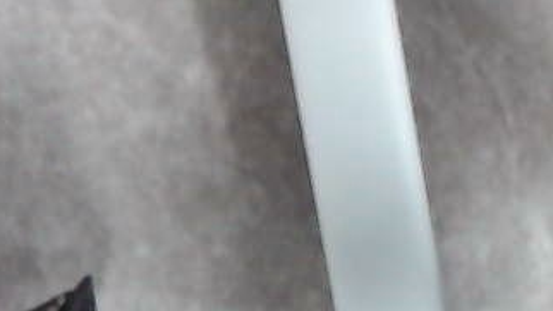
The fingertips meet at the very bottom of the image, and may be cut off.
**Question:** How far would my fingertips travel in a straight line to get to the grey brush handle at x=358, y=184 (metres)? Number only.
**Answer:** 0.023

